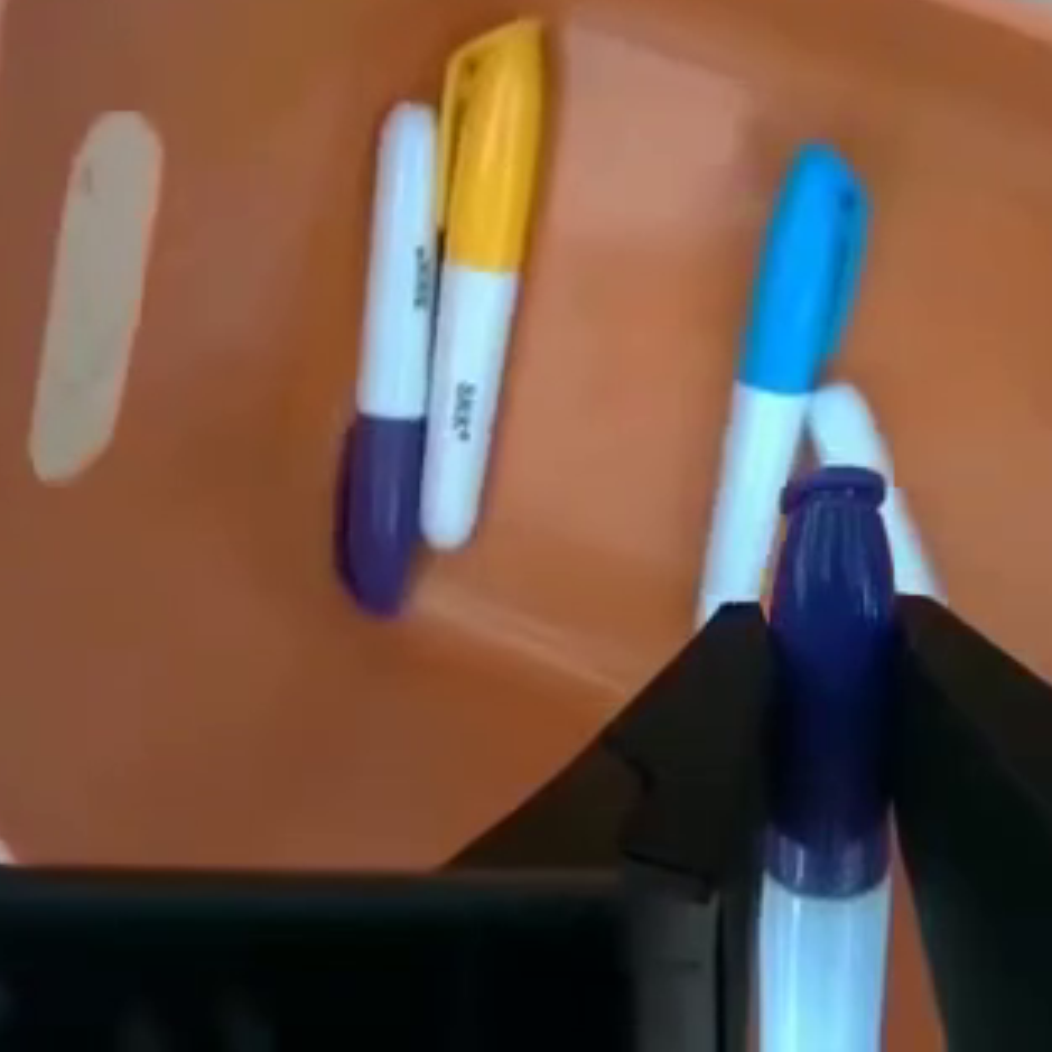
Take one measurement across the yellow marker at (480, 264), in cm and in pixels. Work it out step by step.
Real size ≈ 9.2 cm
Endpoints: (458, 547), (499, 28)
Size in the image = √((499 - 458)² + (547 - 28)²) = 521 px
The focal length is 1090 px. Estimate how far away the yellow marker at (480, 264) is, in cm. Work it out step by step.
Depth = focal length × real size / size in the image = 1090 × 9.2 / 521 = 19.2 cm
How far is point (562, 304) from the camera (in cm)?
19.9
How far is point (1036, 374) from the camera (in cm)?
19.1
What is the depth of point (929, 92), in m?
0.177
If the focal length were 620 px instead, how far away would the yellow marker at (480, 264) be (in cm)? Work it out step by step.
Depth = focal length × real size / size in the image = 620 × 9.2 / 521 = 10.9 cm
